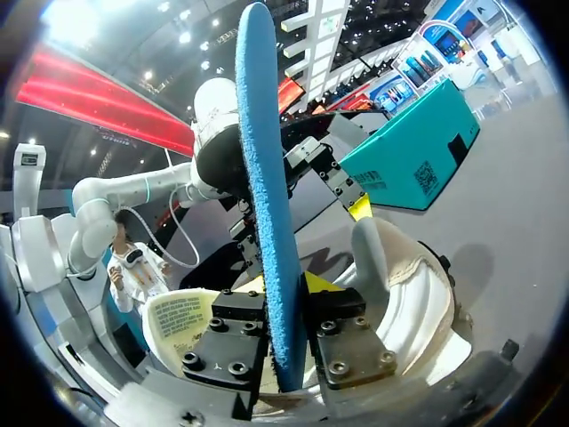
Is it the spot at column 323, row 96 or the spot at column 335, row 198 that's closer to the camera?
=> The spot at column 335, row 198
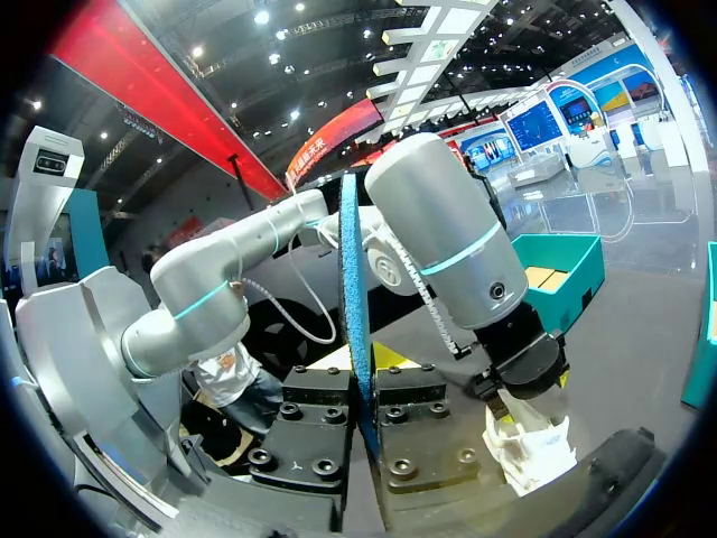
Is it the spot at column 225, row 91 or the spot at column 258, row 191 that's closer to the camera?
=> The spot at column 225, row 91
